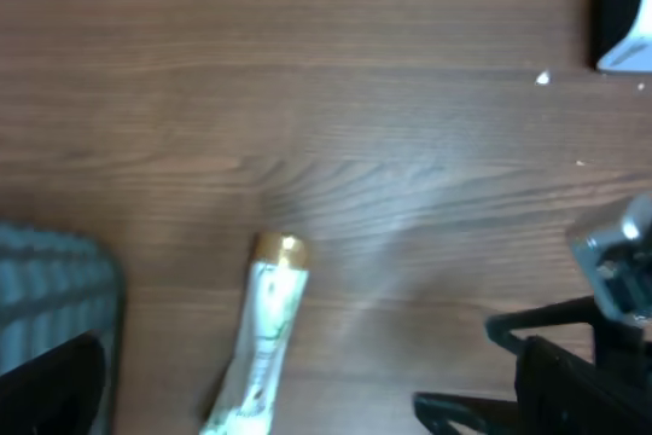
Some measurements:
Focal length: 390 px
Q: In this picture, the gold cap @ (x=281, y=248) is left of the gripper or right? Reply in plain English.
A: Left, that's it.
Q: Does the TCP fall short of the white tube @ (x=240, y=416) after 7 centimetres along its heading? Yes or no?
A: Yes
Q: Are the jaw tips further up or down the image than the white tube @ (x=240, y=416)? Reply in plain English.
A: In the image, the jaw tips appear further up.
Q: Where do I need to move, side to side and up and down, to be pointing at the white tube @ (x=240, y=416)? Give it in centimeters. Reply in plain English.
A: The move is 5.1 centimetres left and 20.2 centimetres down.
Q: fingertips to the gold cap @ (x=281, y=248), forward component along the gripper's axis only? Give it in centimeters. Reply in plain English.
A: Looks like 19.8 centimetres.
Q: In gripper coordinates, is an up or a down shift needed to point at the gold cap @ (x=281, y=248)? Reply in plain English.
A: For pointing at the gold cap @ (x=281, y=248), the required vertical shift in the gripper frame is down.
